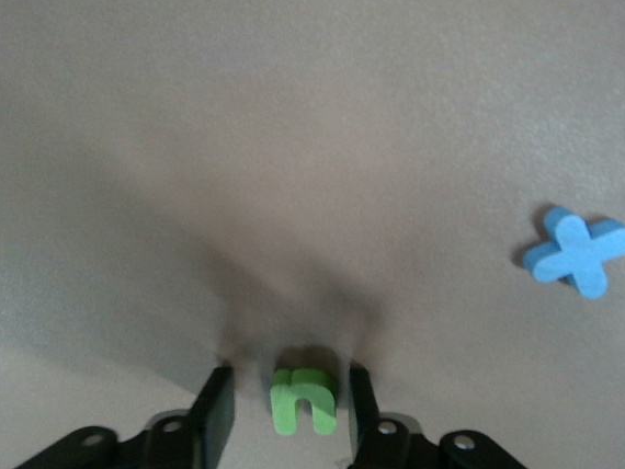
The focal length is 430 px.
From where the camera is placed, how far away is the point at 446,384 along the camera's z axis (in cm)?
15.2

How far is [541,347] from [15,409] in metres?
0.200

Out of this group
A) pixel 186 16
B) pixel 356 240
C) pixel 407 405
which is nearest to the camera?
pixel 186 16

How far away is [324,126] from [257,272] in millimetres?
51

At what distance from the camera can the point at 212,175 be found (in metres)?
0.129

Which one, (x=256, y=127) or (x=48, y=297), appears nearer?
(x=256, y=127)

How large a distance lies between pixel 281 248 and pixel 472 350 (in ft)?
0.248

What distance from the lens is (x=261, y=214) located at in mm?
132

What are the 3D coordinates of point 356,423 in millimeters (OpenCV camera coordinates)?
(13, 56, 123)

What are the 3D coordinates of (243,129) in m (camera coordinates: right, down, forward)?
(-0.020, -0.030, 0.124)

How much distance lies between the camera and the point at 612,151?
120 millimetres

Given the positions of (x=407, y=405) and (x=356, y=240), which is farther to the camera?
(x=407, y=405)

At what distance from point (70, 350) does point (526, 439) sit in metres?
0.175

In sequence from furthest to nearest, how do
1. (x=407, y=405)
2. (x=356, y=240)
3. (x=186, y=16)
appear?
(x=407, y=405), (x=356, y=240), (x=186, y=16)

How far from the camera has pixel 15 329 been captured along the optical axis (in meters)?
0.153

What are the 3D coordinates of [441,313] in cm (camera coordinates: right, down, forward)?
(4.3, 2.7, 14.2)

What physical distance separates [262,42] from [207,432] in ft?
0.368

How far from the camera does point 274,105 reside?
12.1cm

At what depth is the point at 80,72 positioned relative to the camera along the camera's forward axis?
0.120m

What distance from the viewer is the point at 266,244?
0.136 m

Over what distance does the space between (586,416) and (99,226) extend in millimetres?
185

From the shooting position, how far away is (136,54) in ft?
0.386
